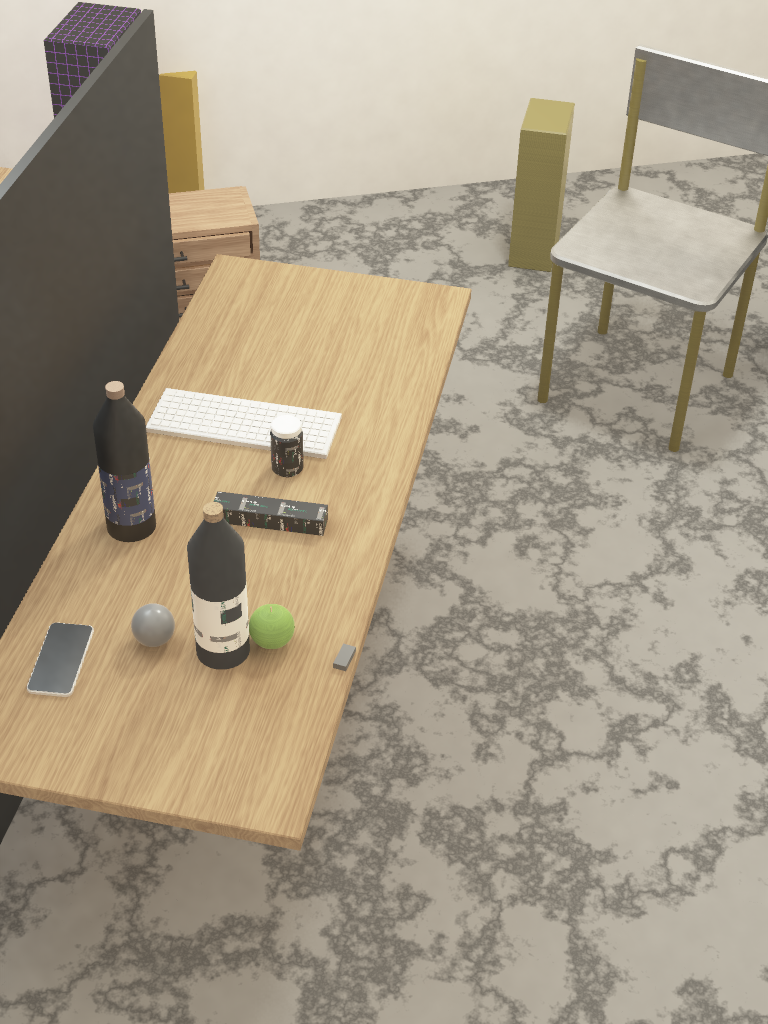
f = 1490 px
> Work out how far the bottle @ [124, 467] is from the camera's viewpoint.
2.53 m
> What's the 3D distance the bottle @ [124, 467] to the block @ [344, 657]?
0.50 m
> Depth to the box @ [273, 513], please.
2.66 m
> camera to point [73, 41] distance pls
3.72 m
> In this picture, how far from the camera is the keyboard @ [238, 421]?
2.88 m
